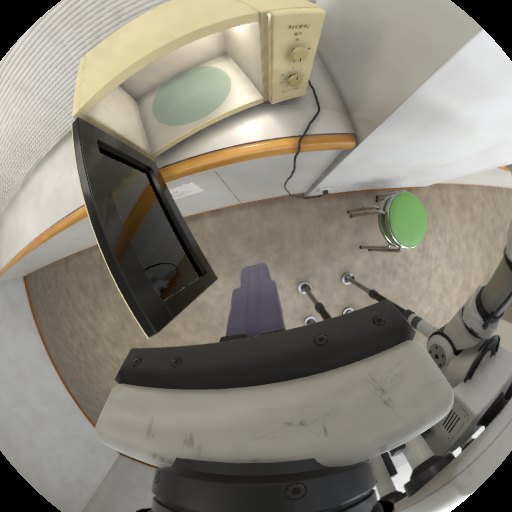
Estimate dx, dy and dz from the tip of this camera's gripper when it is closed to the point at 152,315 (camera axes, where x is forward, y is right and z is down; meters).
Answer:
(0.041, -0.119, 0.053)

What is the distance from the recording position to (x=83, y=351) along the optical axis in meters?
1.614

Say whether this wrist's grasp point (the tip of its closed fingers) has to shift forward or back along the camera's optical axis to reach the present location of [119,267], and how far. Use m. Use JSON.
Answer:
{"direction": "forward", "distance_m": 0.027}

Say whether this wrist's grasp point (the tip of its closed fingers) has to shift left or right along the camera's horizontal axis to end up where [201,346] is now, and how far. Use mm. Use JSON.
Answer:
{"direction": "left", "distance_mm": 21}

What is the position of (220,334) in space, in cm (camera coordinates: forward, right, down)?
(143.6, -28.2, 62.3)

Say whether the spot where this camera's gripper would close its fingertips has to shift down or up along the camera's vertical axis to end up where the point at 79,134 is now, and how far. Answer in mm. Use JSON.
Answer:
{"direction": "up", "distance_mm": 201}

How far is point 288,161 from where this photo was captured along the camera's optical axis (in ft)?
2.031

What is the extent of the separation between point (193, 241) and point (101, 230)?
271 mm

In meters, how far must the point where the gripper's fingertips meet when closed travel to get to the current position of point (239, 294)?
0.041

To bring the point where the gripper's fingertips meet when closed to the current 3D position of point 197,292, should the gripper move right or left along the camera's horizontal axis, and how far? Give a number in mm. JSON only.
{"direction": "left", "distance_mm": 105}

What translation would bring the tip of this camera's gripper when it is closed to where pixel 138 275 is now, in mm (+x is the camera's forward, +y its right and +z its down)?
(53, -143, 8)

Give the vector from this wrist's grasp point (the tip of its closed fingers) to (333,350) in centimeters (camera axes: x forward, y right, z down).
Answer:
(-10.3, 2.2, 1.2)

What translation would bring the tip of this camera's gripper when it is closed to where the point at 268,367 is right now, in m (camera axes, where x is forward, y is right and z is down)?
(-0.102, 0.003, 0.017)

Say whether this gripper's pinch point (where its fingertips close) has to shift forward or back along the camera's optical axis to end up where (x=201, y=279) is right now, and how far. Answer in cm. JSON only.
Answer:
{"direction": "forward", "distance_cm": 22.4}

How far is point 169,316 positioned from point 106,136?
0.352 m

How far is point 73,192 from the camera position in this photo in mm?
499

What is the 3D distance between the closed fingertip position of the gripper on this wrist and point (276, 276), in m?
1.226

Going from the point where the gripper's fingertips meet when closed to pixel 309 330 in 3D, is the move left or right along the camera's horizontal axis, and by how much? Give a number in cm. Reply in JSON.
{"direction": "right", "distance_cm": 1.7}

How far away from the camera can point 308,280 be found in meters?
1.352

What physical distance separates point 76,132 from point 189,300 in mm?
342
